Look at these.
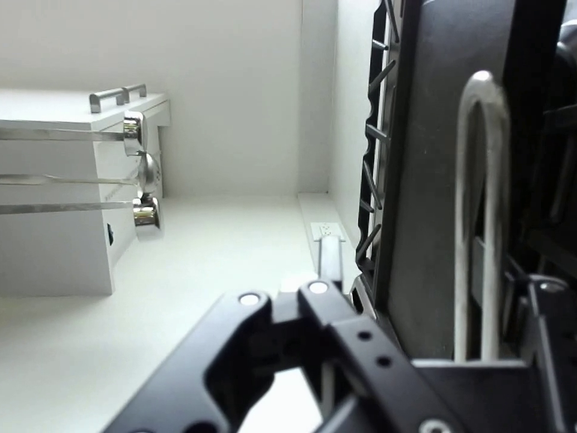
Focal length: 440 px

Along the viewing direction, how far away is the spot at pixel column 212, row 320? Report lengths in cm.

Estimated at 11.1cm.

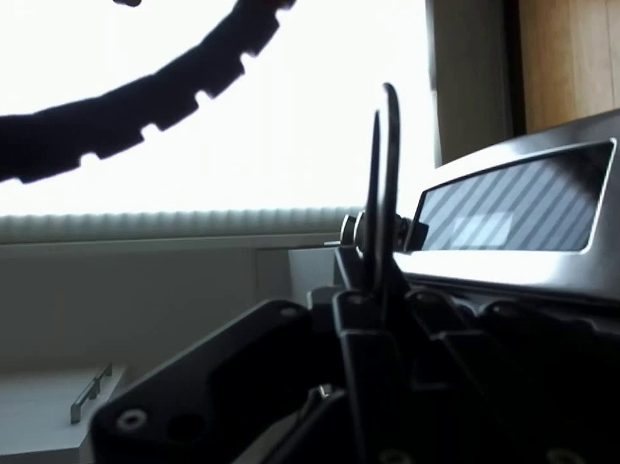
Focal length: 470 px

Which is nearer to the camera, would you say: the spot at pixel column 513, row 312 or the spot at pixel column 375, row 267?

The closer one is the spot at pixel column 513, row 312.

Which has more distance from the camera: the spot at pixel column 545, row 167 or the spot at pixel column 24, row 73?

The farther one is the spot at pixel column 24, row 73.

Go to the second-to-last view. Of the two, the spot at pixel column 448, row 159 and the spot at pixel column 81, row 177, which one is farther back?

the spot at pixel column 81, row 177

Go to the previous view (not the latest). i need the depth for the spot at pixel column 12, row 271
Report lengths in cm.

Estimated at 83.2cm.

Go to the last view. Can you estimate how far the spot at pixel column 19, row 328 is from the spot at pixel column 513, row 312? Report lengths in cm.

That's roughly 155.8cm.

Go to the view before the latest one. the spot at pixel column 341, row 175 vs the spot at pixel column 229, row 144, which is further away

The spot at pixel column 229, row 144 is deeper.

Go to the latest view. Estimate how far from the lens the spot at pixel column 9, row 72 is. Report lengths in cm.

145.1cm or so.

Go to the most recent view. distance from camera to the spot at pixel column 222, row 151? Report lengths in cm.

Somewhere near 158.9cm.

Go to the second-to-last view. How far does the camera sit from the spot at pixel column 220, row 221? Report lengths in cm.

It's 127.6cm away.

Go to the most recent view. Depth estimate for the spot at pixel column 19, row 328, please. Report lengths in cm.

Close to 135.4cm.

